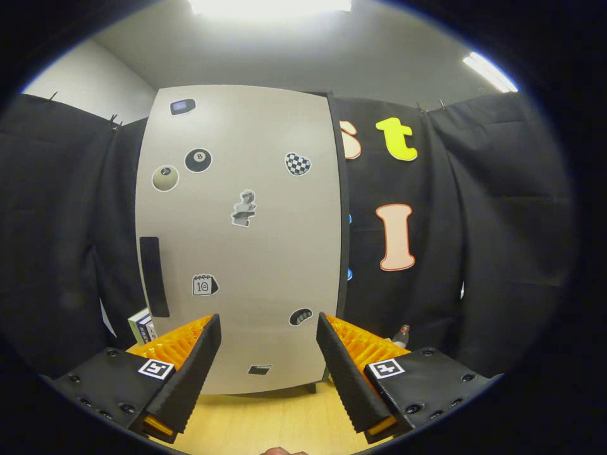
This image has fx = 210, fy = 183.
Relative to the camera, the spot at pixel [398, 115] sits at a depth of 0.91 meters.
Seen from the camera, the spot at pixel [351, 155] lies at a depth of 0.88 meters.
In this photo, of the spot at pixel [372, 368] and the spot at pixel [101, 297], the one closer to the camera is the spot at pixel [372, 368].
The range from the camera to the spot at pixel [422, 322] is 0.84 meters.
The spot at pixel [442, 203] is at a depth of 0.88 meters.
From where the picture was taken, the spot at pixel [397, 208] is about 0.87 meters away.
